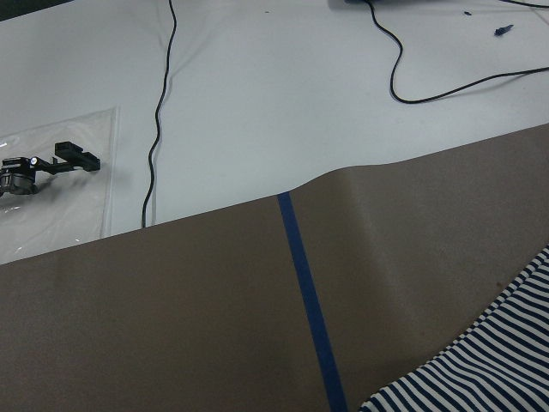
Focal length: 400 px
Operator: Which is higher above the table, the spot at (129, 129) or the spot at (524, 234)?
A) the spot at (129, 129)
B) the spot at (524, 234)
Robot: B) the spot at (524, 234)
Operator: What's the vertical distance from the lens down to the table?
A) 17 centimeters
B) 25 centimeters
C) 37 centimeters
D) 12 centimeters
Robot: C) 37 centimeters
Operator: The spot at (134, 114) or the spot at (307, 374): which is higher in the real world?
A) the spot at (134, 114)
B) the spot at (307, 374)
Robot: B) the spot at (307, 374)
